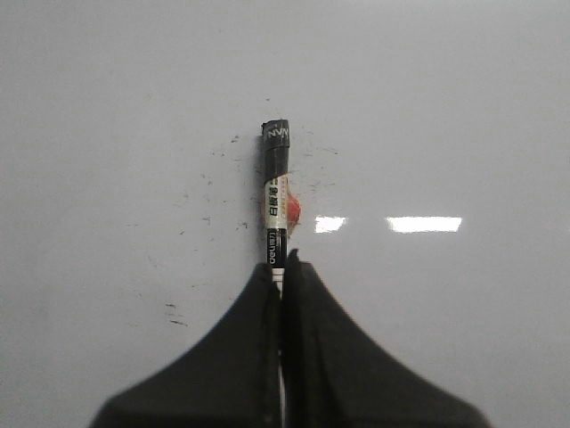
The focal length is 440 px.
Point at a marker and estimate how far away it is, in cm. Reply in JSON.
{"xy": [276, 129], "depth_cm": 31.5}
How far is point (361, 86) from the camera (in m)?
0.351
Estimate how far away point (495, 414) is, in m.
0.318
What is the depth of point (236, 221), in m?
0.336
